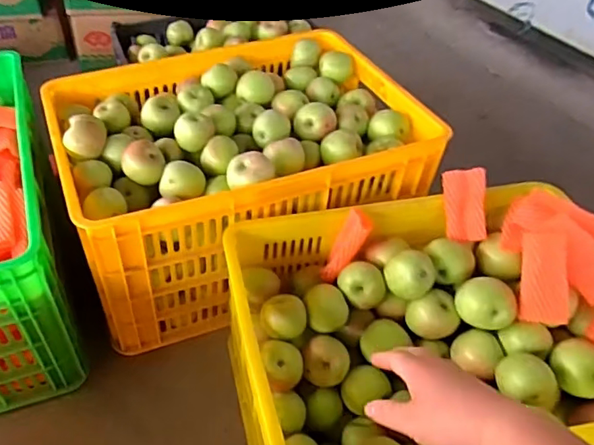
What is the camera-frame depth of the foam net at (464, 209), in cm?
78.4
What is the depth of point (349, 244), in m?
0.759
